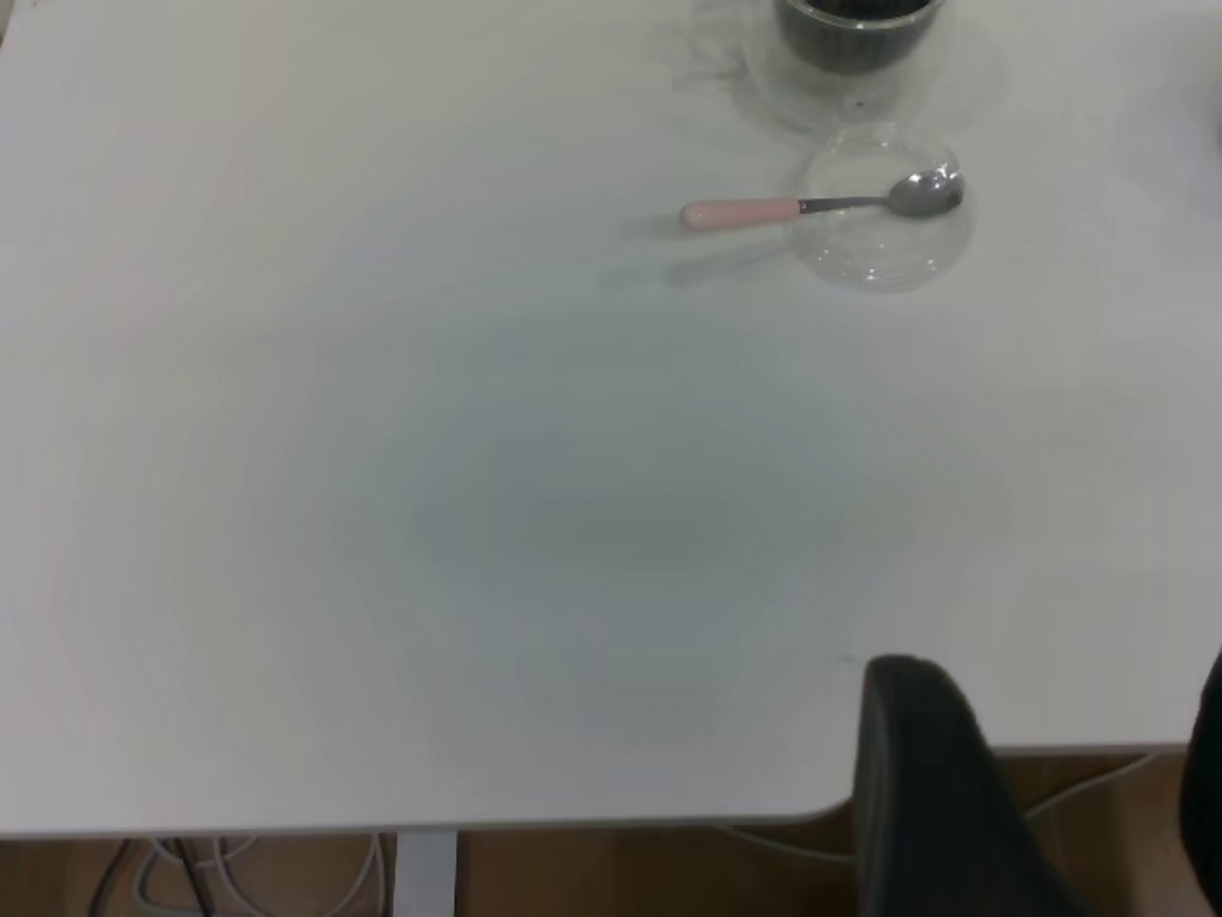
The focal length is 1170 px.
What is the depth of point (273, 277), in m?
0.551
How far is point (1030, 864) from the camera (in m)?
0.085
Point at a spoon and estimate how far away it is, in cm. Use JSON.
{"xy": [930, 191], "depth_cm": 56.3}
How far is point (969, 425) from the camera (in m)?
0.516
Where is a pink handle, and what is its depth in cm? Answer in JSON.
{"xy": [707, 214], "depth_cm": 56.0}
